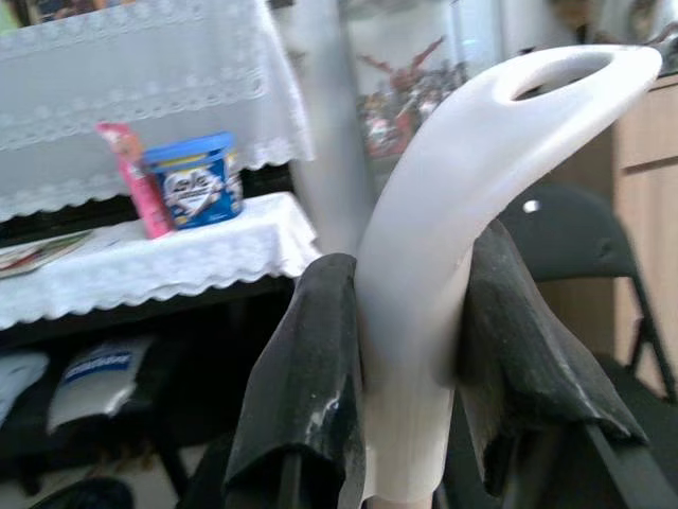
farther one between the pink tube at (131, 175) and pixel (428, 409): the pink tube at (131, 175)
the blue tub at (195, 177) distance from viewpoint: 35 inches
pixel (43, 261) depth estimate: 36 inches
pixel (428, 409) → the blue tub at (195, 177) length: 35 inches
